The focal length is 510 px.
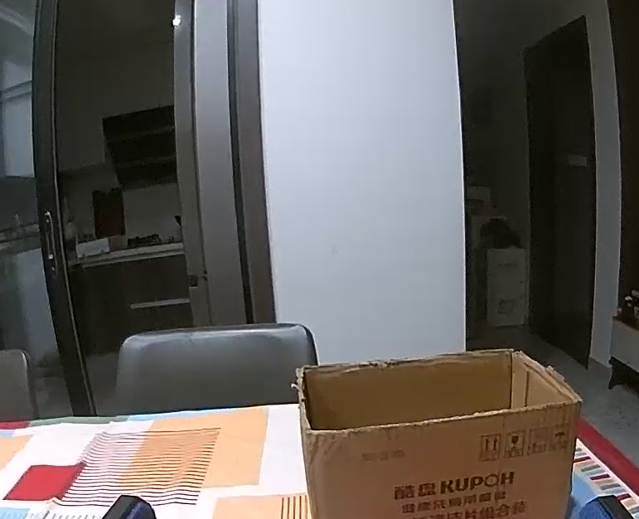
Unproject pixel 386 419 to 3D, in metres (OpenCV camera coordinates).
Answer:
(0.070, 0.167, 0.511)

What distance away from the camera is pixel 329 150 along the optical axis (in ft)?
4.882

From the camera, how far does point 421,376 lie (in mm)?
506

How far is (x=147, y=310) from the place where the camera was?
3.486 m

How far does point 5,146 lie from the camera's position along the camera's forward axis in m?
1.551

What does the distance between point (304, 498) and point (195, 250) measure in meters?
1.367

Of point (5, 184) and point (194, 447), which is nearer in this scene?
point (194, 447)

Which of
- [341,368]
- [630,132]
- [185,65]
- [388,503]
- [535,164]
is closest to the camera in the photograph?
[388,503]

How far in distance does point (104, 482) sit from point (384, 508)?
398mm

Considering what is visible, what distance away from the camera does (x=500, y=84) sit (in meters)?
3.646

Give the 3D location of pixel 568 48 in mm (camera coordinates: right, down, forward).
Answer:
(1476, -1383, 2715)

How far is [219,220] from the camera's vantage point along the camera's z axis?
1.664m

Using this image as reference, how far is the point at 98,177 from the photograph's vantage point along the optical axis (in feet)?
12.274

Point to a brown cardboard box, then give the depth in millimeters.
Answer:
(438, 468), 366 millimeters

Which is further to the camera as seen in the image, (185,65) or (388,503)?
(185,65)

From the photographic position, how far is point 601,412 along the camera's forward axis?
2.107 m

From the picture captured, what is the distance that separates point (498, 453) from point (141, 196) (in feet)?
12.602

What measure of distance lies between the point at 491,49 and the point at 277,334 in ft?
11.471
